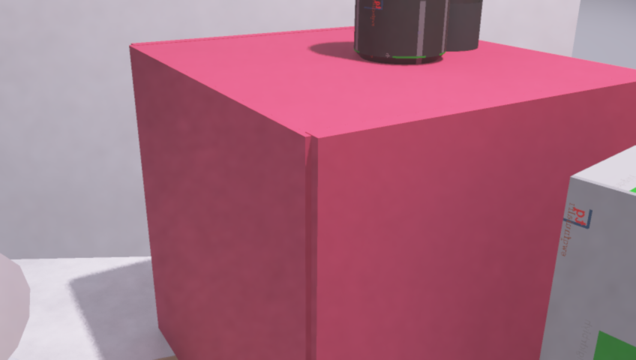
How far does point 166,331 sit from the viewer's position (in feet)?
2.053

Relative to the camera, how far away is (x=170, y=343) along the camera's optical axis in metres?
0.621

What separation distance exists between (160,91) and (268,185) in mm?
188

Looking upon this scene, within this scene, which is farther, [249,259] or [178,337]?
[178,337]

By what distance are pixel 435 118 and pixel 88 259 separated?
0.604 meters

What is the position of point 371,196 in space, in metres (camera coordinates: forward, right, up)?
(0.327, 0.028, -0.009)

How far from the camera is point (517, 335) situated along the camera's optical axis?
17.47 inches

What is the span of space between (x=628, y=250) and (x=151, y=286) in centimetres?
59.4

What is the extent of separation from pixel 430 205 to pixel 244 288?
5.49 inches

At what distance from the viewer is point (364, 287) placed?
34.6 cm

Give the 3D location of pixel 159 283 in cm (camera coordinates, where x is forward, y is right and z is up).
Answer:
(61.5, -15.8, -10.4)

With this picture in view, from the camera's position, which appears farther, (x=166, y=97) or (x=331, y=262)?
(x=166, y=97)

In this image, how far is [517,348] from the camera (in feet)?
1.472

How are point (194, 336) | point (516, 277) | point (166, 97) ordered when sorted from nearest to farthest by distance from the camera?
point (516, 277) → point (166, 97) → point (194, 336)

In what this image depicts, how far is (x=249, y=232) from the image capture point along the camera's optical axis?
38.5cm

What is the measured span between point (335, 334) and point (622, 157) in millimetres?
174

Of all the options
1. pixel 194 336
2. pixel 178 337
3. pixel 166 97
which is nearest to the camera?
pixel 166 97

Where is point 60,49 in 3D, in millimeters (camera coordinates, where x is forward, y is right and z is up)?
(914, -382, 194)

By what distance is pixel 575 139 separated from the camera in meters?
0.405

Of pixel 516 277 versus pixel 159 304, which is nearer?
pixel 516 277

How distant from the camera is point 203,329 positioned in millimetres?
511

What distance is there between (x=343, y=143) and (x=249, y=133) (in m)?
0.074

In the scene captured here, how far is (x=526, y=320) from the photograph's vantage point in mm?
443
